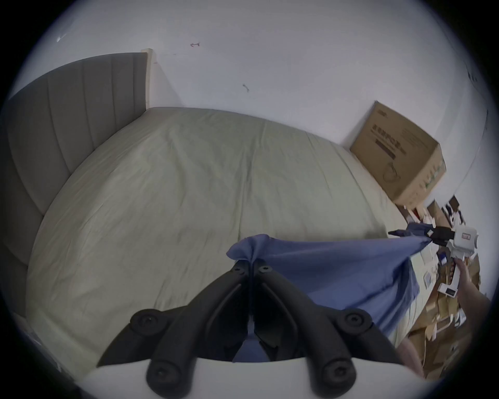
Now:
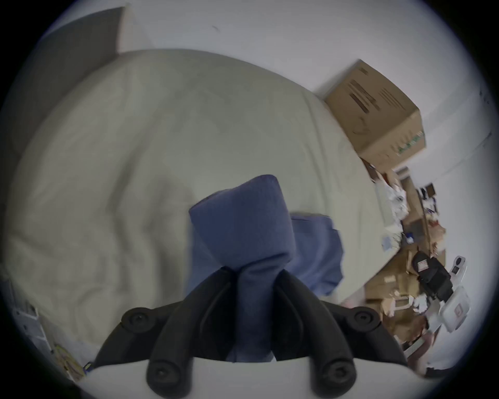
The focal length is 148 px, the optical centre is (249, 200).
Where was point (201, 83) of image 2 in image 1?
[262, 166]
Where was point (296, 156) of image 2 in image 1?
[359, 235]
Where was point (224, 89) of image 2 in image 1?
[285, 171]
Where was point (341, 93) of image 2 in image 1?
[366, 141]
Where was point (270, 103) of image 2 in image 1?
[323, 179]
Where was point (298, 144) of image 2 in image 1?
[357, 221]
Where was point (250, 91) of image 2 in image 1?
[304, 168]
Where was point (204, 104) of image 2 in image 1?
[278, 197]
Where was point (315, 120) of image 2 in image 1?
[356, 181]
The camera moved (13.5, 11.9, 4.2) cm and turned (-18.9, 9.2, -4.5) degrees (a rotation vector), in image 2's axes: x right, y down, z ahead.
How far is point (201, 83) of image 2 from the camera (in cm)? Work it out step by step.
Match in image 1: (262, 166)
Lens distortion: too large to triangulate
Depth ≈ 34.8 cm
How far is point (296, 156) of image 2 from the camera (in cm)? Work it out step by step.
Match in image 1: (359, 235)
Lens distortion: too large to triangulate
Depth ≈ 38.2 cm
